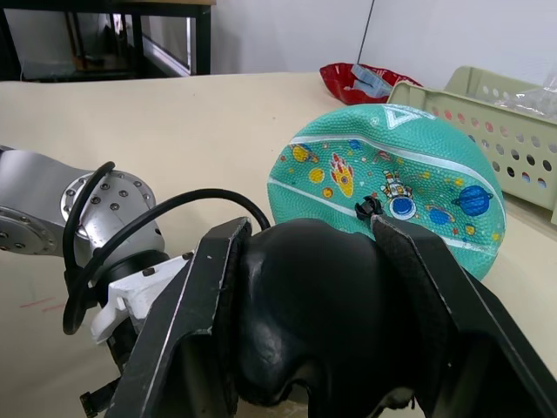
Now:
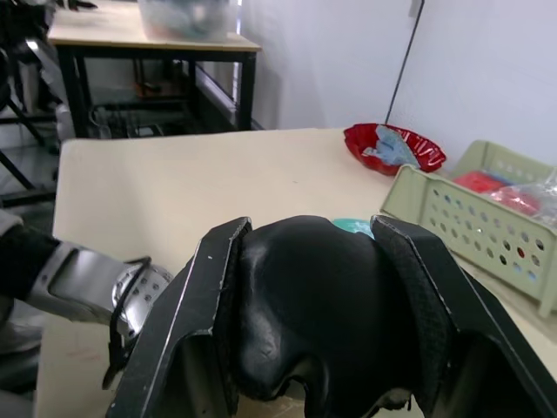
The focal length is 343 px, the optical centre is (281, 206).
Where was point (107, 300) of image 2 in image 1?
[54, 213]
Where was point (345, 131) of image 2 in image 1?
[322, 70]
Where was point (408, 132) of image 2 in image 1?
[384, 71]
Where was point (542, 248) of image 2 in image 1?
[556, 151]
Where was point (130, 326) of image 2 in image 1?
[94, 242]
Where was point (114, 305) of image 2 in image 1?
[65, 218]
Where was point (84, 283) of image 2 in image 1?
[18, 188]
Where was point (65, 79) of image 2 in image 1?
out of view
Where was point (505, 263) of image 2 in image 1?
[513, 175]
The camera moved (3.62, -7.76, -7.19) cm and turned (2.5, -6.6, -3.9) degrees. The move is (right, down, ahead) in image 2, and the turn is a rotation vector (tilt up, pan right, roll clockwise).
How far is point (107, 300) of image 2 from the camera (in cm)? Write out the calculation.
Same point in image 1: (54, 213)
Lens distortion: small
Corrected for the turn = (54, 213) rotated by (-2.5, 6.6, 3.9) degrees = (106, 214)
Disparity in y = 214 - 300 = -86 px
Pixels from centre = 214 - 206 = 8 px
Depth = (focal length * move down - pixels from centre * move ahead) / disparity = (343 * (-7.76) - 8 * (-7.19)) / (-86) = (-2661.68 - (-57.52)) / (-86) = -2604.16 / (-86) = 30.3 cm
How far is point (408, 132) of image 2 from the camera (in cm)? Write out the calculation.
Same point in image 1: (384, 71)
Lens distortion: small
Corrected for the turn = (384, 71) rotated by (-2.5, 6.6, 3.9) degrees = (436, 91)
Disparity in y = 91 - 132 = -41 px
Pixels from centre = 91 - 206 = -115 px
Depth = (focal length * move down - pixels from centre * move ahead) / disparity = (343 * (-7.76) - (-115) * (-7.19)) / (-41) = (-2661.68 - 826.85) / (-41) = -3488.53 / (-41) = 85.1 cm
